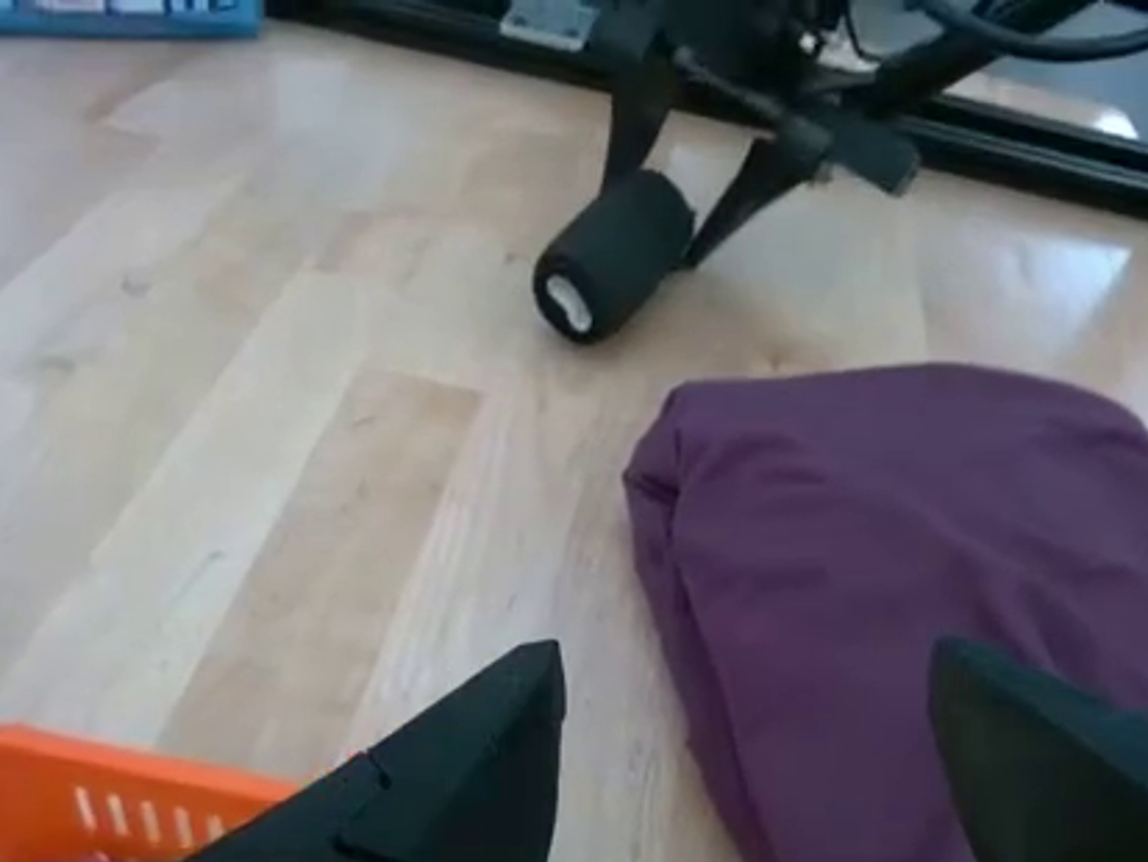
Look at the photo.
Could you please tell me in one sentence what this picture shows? It shows a light wooden surface with a folded cloth, a dark cylindrical object, part of a plastic basket and some black equipment, seen from between two gripper fingers.
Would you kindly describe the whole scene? A light wooden surface made of planks fills most of the view, with a folded purple cloth on the right and the edge of an orange slotted basket at the lower left. Further back, a black cylinder with a pale patch on its end lies near some black equipment with legs and a cable, and part of a blue item shows at the top left. Two dark gripper fingers reach in from the bottom.
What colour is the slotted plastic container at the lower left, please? Bright orange.
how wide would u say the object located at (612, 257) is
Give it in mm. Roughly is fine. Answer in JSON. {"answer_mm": 43}
